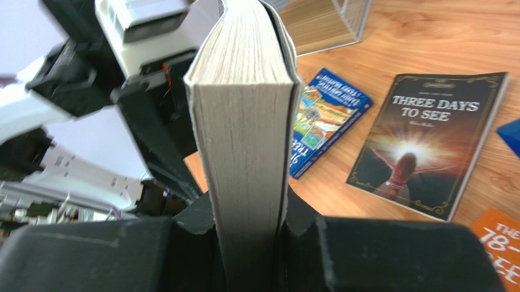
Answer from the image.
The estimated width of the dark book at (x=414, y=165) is 14.7 cm.
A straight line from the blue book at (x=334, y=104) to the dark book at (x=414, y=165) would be 17.7 cm long.
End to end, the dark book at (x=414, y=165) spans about 20.6 cm.
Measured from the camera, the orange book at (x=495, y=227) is 27.6 cm away.
